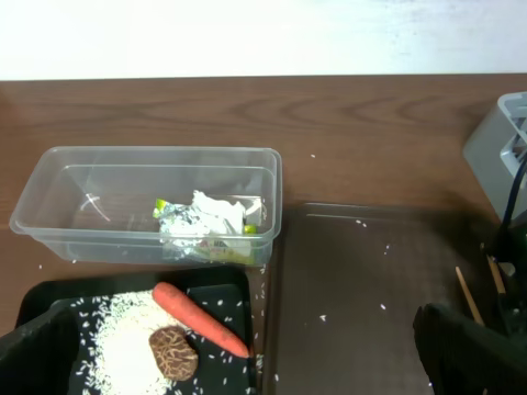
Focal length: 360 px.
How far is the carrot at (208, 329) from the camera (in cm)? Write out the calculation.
Real span ≈ 13.2 cm
Endpoints: (155, 286), (243, 357)
Span in the image = sqrt((243 - 155)^2 + (357 - 286)^2) = 113 px
Distance = focal length * real span / span in the image = 360 * 13.2 / 113 = 42.1 cm
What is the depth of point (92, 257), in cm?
47.2
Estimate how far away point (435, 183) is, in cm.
53.3
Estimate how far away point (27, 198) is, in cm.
44.0
